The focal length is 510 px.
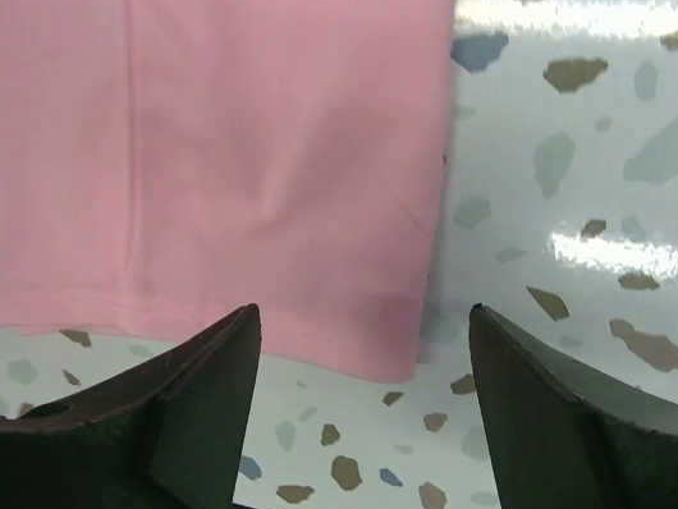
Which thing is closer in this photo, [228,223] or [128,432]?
[128,432]

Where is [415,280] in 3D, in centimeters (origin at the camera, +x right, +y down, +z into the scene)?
(3.0, 1.0, 19.6)

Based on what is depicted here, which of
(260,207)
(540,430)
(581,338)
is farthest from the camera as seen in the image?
(260,207)

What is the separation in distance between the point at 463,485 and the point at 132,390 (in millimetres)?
176

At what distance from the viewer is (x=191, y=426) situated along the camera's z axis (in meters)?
0.093

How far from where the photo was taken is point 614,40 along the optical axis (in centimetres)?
15.4

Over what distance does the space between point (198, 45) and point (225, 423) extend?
0.471ft

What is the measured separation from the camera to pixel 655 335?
0.176 metres

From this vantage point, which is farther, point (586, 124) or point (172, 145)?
point (172, 145)

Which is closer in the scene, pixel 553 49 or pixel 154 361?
pixel 154 361

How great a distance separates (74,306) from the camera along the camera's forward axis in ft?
0.807

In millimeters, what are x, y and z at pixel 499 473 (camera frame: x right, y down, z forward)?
(38, 52, 116)

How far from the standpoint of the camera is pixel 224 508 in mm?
114

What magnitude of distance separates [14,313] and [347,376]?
0.564 feet

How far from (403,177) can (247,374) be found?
0.092 m

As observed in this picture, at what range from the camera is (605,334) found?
7.13 inches

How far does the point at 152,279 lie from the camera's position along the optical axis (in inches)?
9.02

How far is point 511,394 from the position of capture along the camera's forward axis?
10.5cm

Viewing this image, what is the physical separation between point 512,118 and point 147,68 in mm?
140

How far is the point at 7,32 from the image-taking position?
0.700ft

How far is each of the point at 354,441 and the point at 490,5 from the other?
0.182m

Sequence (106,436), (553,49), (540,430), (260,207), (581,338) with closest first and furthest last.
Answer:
(106,436)
(540,430)
(553,49)
(581,338)
(260,207)

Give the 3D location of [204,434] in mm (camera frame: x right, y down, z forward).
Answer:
(-26, 35, 99)
